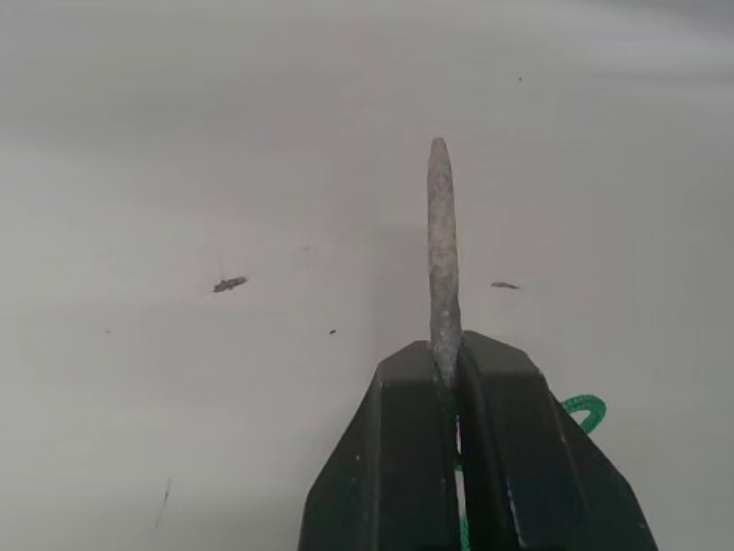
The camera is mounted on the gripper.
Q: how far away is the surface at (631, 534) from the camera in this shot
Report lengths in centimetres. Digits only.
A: 5.9
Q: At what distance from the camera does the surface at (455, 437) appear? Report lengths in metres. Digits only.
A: 0.073
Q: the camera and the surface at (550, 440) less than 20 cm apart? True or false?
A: True
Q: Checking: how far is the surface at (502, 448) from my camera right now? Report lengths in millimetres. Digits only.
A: 65
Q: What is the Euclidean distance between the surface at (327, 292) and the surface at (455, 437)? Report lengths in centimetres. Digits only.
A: 6.3
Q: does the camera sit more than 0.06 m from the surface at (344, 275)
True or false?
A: True
